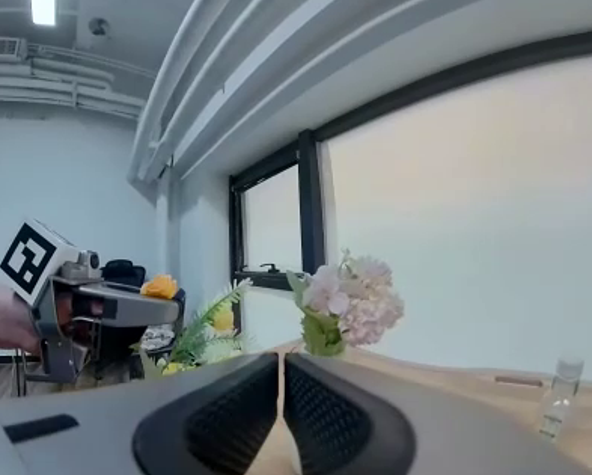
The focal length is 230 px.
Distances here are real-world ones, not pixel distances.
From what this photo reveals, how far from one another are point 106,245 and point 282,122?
2252mm

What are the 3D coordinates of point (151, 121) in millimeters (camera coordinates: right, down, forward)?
(-986, -820, 1308)

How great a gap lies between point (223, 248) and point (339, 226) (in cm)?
112.9

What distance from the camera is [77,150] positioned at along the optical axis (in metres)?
1.74

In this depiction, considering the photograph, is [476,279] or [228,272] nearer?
[476,279]

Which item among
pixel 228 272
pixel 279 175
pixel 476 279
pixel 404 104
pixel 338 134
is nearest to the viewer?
pixel 476 279

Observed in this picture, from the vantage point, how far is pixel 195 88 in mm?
1055

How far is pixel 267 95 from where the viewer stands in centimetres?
110.4

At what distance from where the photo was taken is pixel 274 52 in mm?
884

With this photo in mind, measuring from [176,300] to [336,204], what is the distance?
1.03 metres

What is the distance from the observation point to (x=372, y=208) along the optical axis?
1022mm

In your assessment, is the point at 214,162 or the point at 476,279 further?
the point at 214,162

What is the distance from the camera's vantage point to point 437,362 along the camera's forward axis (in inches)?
30.45

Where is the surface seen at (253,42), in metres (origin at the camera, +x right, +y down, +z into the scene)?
(-0.168, -0.858, 0.820)

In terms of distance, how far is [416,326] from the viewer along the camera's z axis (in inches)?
33.55

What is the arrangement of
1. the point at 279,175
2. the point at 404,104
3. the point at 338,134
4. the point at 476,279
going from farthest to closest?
the point at 279,175
the point at 338,134
the point at 404,104
the point at 476,279

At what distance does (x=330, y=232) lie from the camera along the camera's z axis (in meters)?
1.19

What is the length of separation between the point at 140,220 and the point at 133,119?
1.22 meters

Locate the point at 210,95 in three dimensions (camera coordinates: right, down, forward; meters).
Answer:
(-0.479, -0.822, 1.139)

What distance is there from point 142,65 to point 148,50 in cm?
23.3

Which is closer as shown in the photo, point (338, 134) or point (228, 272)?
point (338, 134)

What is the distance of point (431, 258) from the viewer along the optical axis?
32.75 inches

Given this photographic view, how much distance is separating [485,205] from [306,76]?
885mm
